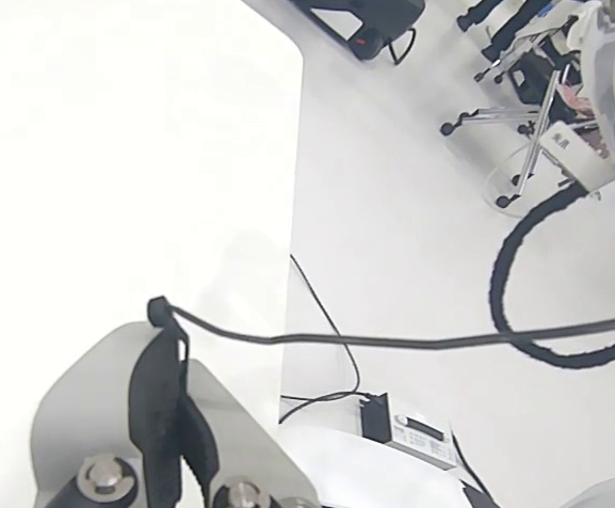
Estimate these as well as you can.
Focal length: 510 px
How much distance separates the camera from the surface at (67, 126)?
I'd estimate 0.3 m.
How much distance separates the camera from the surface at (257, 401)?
I'd estimate 0.3 m.
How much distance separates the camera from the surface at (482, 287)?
I'd estimate 2.3 m.
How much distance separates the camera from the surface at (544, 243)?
I'd estimate 3.1 m.
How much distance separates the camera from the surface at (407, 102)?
I'd estimate 2.8 m.
